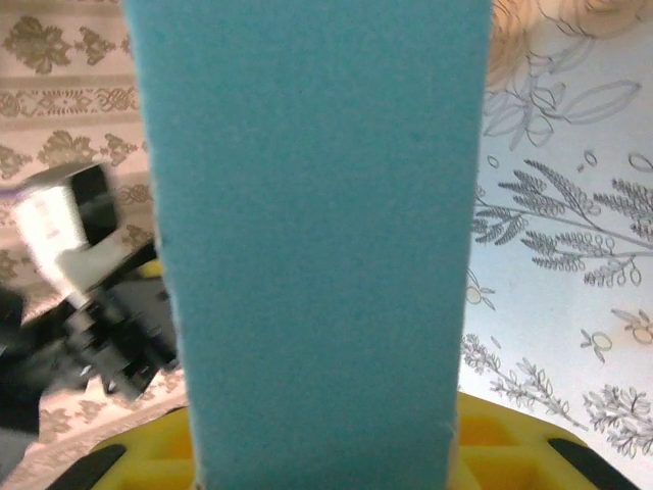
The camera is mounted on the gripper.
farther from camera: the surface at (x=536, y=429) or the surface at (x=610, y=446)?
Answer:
The farther one is the surface at (x=610, y=446).
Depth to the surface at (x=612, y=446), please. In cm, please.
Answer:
13.4 centimeters from the camera.
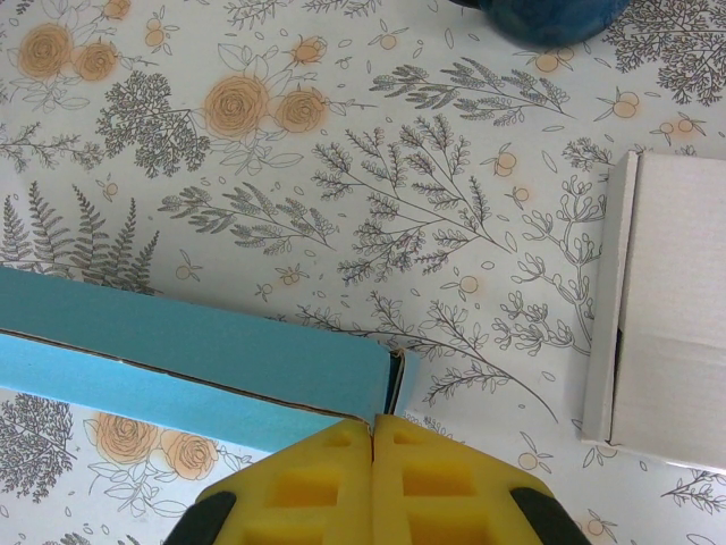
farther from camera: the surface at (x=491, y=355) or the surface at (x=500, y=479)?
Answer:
The farther one is the surface at (x=491, y=355).
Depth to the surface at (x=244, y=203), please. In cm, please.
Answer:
25.5 centimeters from the camera.
